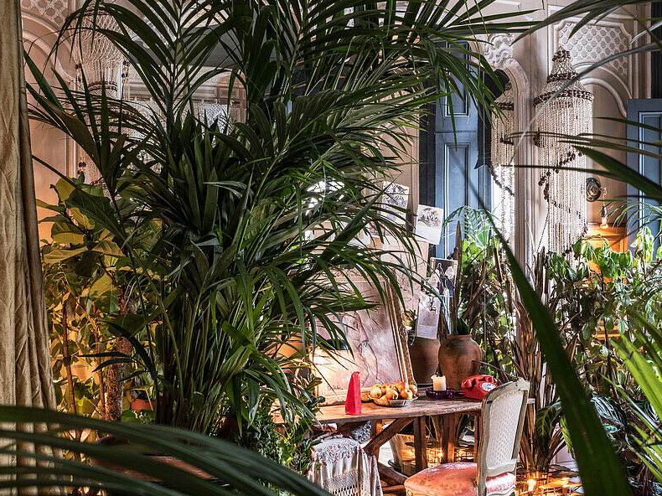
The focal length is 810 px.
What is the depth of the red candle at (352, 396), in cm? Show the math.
Opposite edges: (353, 372), (353, 415)
True size ≈ 22.3 cm
Size in the image = 415 − 372 = 43 px
Depth = focal length × true size ÷ size in the image = 810 × 22.3 ÷ 43 = 420.1 cm
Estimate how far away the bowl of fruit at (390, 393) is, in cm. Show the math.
Opposite edges: (369, 396), (417, 392)
True size ≈ 26.3 cm
Size in the image = √((417 − 369)² + (396 − 392)²) = 48 px
Depth = focal length × true size ÷ size in the image = 810 × 26.3 ÷ 48 = 443.8 cm
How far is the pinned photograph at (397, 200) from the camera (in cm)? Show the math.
Opposite edges: (397, 183), (392, 221)
True size ≈ 30.8 cm
Size in the image = √((397 − 392)² + (221 − 183)²) = 38 px
Depth = focal length × true size ÷ size in the image = 810 × 30.8 ÷ 38 = 656.5 cm
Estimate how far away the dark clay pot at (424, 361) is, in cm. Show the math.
Opposite edges: (425, 338), (422, 384)
True size ≈ 29.3 cm
Size in the image = √((425 − 422)² + (384 − 338)²) = 46 px
Depth = focal length × true size ÷ size in the image = 810 × 29.3 ÷ 46 = 515.9 cm
